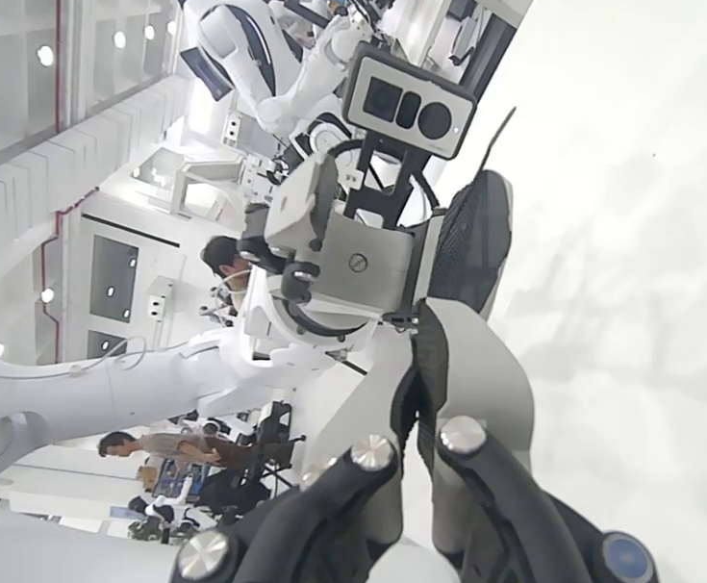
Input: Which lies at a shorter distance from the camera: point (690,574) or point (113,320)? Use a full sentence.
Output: Checking point (690,574) against point (113,320), the one with less depth is point (690,574).
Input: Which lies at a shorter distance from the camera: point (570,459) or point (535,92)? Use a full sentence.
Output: Checking point (570,459) against point (535,92), the one with less depth is point (570,459).
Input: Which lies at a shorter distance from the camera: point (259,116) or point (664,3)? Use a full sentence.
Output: Checking point (259,116) against point (664,3), the one with less depth is point (664,3).
